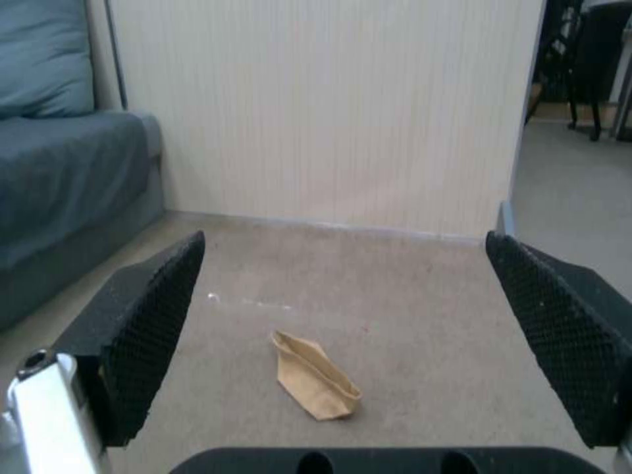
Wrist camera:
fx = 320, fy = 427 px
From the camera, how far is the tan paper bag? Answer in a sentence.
From where the picture was taken, the tan paper bag is about 58.9 cm away.
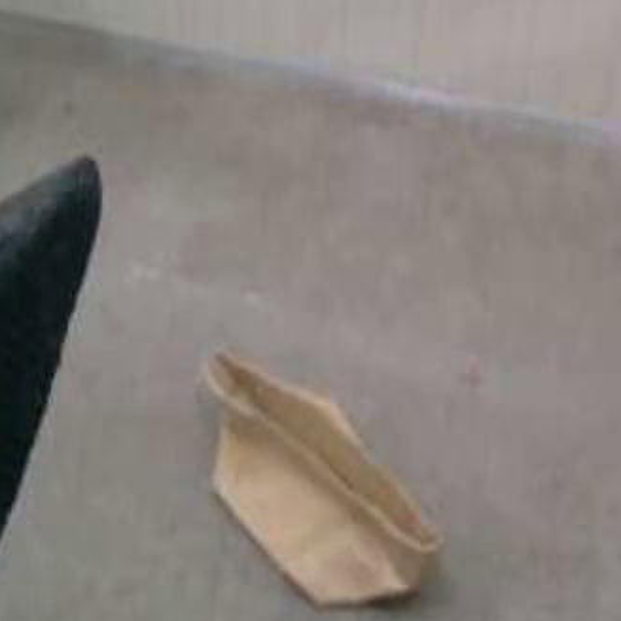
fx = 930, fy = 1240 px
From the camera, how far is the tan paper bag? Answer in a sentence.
From where the picture was taken, the tan paper bag is about 60.8 cm away.
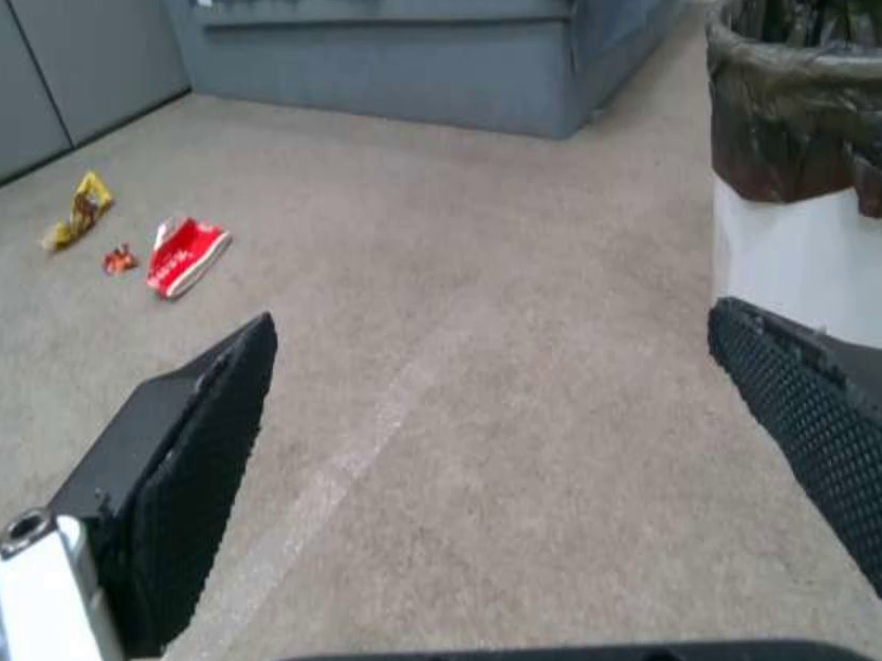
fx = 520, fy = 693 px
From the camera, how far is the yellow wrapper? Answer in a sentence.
From where the picture was taken, the yellow wrapper is about 107.8 cm away.
